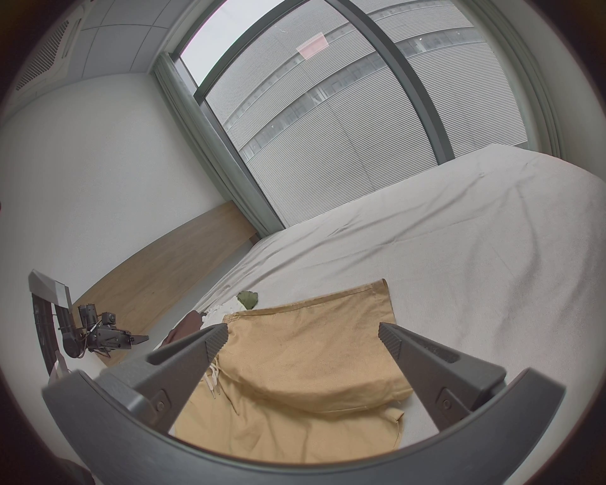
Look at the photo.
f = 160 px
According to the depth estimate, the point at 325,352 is 25.2cm from the camera.
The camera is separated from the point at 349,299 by 32.9cm.
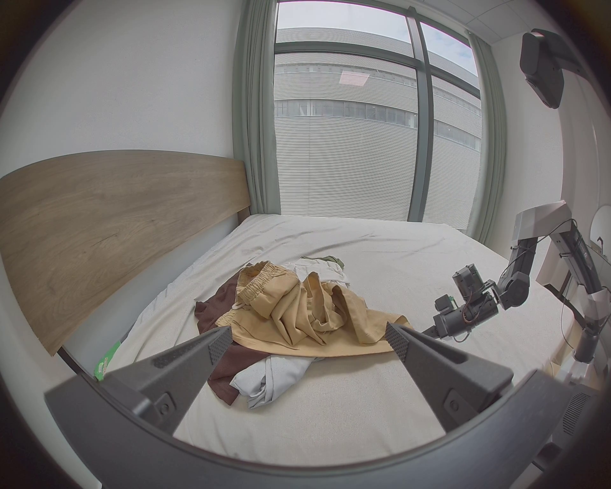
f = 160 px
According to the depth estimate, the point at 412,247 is 84.0cm from the camera.
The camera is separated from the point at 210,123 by 81.6cm.
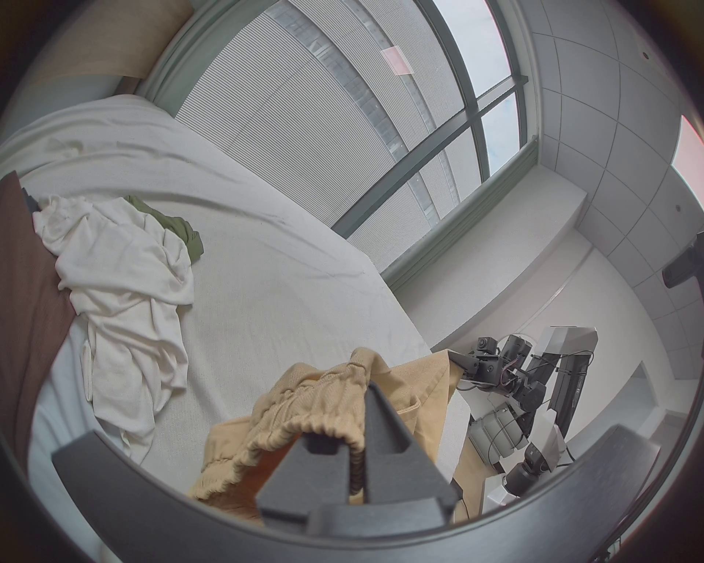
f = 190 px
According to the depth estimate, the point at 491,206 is 186.7cm from the camera.
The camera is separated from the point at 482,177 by 172.3cm.
